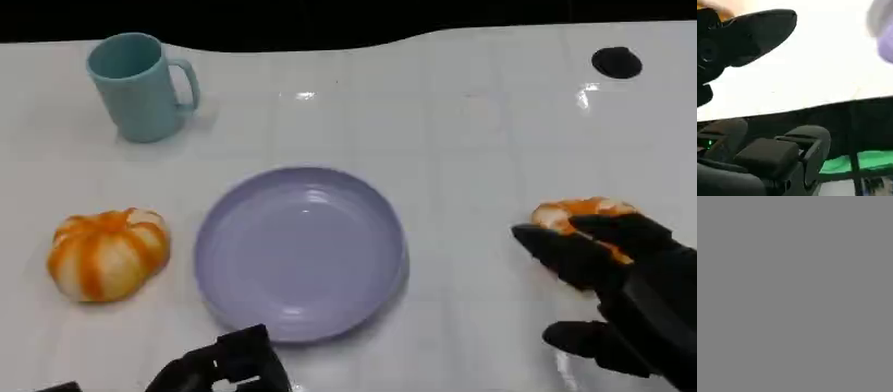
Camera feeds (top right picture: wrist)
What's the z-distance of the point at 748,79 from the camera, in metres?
0.404 metres
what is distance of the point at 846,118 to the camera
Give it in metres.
0.908 metres
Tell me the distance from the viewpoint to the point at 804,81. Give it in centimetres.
43.5 centimetres
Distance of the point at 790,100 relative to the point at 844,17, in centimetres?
25.9 centimetres
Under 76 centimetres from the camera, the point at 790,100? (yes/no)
yes
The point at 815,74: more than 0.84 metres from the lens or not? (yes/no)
no
